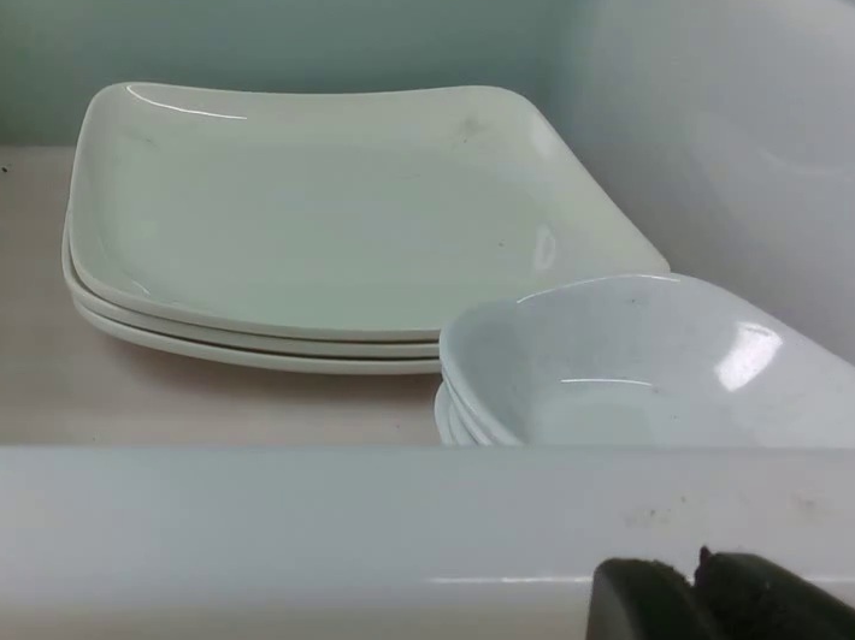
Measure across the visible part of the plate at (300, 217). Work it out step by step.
True span ≈ 23.4 cm
Edges: (70, 210), (623, 216)
Span in pixels = √((623 − 70)² + (216 − 210)²) = 553 px
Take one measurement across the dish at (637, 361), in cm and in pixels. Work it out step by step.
True span ≈ 13.2 cm
Edges: (441, 358), (848, 363)
Span in pixels = √((848 − 441)² + (363 − 358)²) = 407 px
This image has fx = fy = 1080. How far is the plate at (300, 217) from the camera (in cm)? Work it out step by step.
Distance from the camera = focal length × true span / span in pixels = 1080 × 23.4 / 553 = 45.7 cm
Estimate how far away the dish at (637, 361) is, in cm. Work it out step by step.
Distance from the camera = focal length × true span / span in pixels = 1080 × 13.2 / 407 = 35.0 cm
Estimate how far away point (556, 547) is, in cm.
13.8
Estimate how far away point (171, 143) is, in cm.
54.3
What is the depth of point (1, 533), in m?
0.14
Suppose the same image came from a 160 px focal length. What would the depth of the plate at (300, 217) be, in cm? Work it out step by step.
Distance from the camera = focal length × true span / span in pixels = 160 × 23.4 / 553 = 6.8 cm
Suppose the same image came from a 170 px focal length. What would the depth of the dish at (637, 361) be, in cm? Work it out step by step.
Distance from the camera = focal length × true span / span in pixels = 170 × 13.2 / 407 = 5.5 cm
